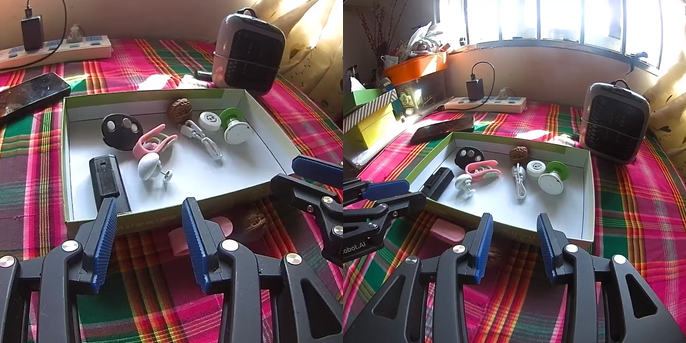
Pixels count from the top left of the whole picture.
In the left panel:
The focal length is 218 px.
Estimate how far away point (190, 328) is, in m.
0.114
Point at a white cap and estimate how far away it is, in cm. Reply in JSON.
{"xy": [209, 121], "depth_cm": 24.7}
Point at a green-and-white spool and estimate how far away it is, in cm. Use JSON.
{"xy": [235, 129], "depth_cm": 23.3}
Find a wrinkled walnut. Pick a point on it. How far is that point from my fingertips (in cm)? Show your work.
Where the fingertips would meet: at (148, 205), depth ≈ 13.1 cm
Wrinkled walnut: at (179, 110), depth ≈ 24.7 cm
Ahead = object depth - fingertip depth = 24.7 - 13.1 = 11.6 cm
Right of the fingertips ≈ 3.6 cm
Down from the fingertips ≈ -7.8 cm
Total distance = √(ahead² + right² + down²) = √(11.6² + 3.6² + (-7.8)²) = 14.4 cm
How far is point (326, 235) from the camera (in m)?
0.082
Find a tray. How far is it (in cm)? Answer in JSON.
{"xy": [272, 141], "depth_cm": 24.5}
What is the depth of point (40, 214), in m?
0.165
